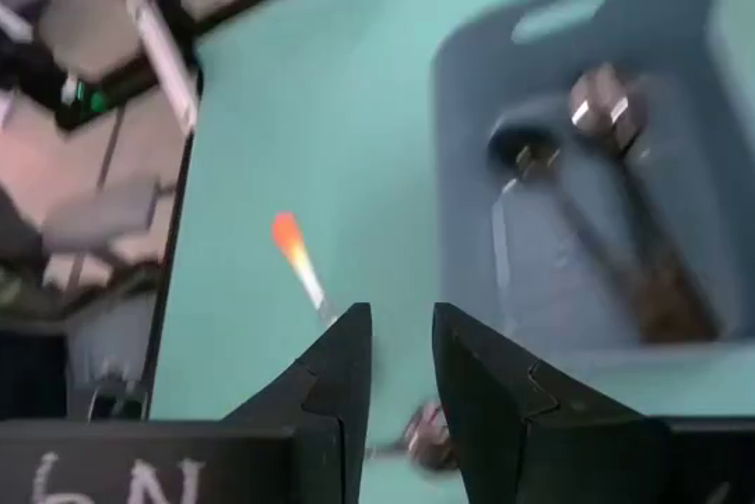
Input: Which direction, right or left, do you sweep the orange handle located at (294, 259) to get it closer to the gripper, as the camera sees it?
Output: right
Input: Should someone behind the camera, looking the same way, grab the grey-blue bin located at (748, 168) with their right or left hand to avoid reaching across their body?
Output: right
